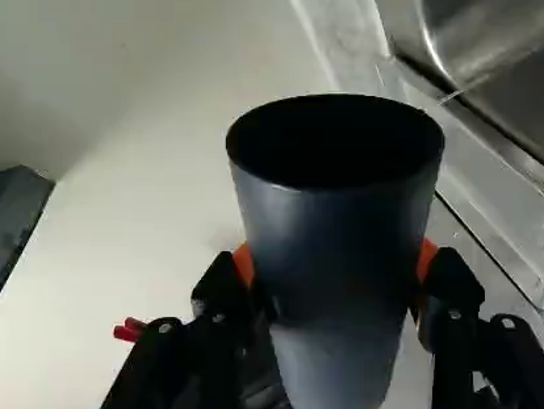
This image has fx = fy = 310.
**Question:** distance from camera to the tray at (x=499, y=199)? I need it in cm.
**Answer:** 33.1cm.

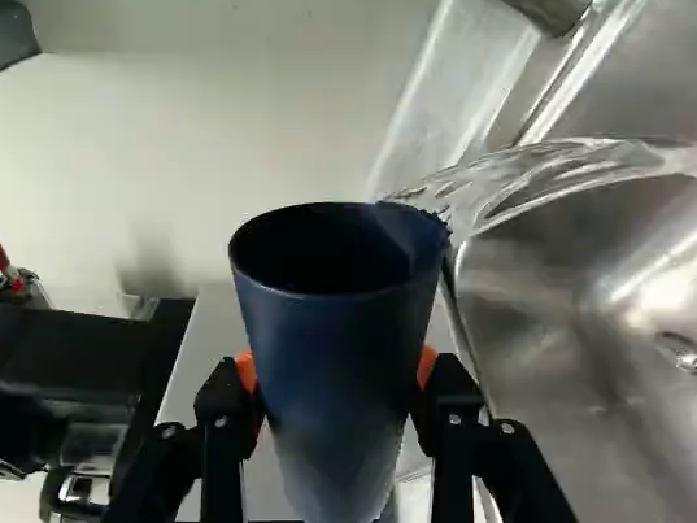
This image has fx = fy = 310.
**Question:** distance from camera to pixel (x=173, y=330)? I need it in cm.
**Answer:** 48.5cm.

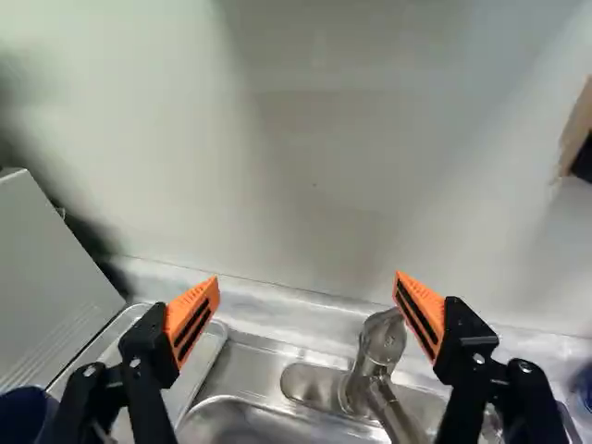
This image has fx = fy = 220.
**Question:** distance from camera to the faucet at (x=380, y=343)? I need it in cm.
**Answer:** 23.0cm.

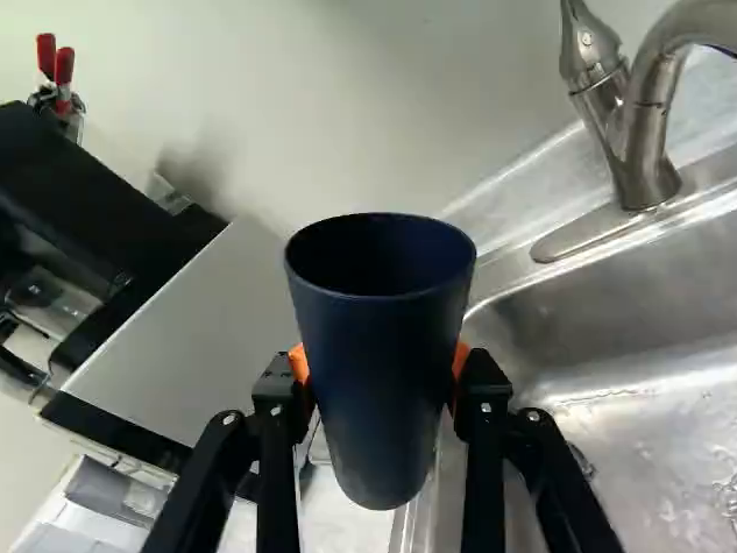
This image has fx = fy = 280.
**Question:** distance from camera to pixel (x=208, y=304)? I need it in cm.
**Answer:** 40.3cm.

